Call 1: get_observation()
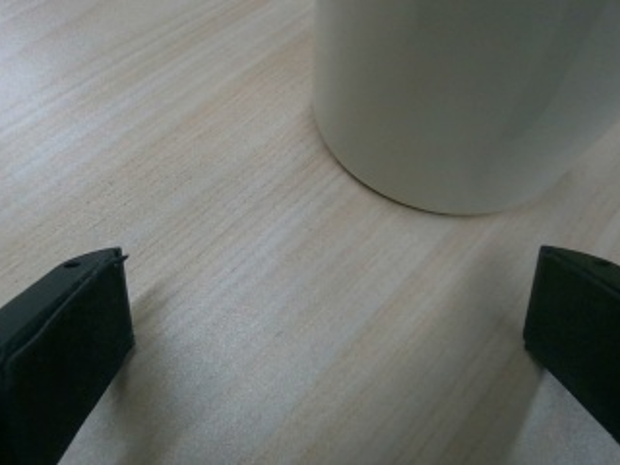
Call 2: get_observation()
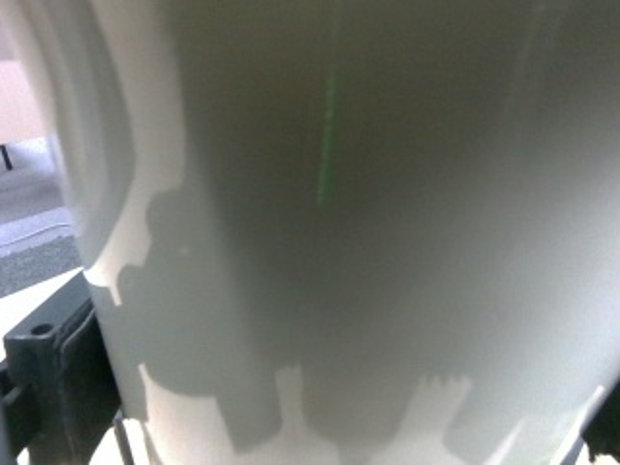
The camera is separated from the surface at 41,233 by 143.5 centimeters.
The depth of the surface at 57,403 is 6.2 centimeters.
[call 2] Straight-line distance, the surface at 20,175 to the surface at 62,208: 37.6 centimeters.
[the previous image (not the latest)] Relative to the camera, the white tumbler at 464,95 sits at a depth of 8.0 centimeters.
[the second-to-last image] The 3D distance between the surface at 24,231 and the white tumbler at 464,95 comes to 11.1 centimeters.
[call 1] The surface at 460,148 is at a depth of 9.3 centimeters.
